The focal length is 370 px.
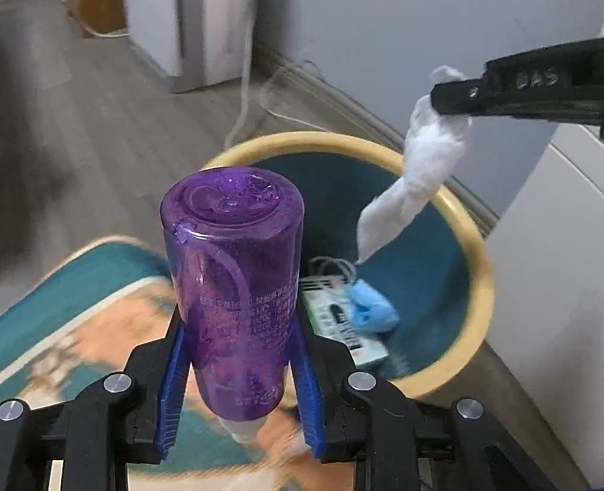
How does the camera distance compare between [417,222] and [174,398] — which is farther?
[417,222]

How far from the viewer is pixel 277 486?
18.4 centimetres

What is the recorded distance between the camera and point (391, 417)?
6.8cm

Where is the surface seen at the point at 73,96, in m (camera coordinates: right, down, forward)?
(-0.614, -0.408, 0.795)

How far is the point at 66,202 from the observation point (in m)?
0.577

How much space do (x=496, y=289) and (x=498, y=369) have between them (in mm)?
144

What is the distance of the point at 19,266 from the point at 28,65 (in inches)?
36.61

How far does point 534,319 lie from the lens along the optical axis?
442 mm

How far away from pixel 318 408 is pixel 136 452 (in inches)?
1.57

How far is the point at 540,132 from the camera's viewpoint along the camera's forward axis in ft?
1.578

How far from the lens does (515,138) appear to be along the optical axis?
523 mm

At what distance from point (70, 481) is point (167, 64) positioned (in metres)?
0.968

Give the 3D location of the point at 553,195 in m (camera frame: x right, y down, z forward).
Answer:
(0.306, -0.052, 0.360)

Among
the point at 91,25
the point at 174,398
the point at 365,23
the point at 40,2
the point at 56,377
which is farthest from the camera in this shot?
the point at 40,2

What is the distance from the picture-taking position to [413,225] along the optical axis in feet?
1.205

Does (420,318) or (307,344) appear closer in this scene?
(307,344)

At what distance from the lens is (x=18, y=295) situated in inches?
17.65

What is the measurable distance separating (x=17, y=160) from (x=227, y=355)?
0.838 metres

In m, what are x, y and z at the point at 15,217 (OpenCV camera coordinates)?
(-0.535, -0.046, 0.533)

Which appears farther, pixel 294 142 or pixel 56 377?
pixel 294 142

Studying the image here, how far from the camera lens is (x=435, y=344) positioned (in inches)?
11.75

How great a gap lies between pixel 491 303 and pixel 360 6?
0.636 meters

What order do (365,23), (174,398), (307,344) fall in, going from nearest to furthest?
1. (174,398)
2. (307,344)
3. (365,23)
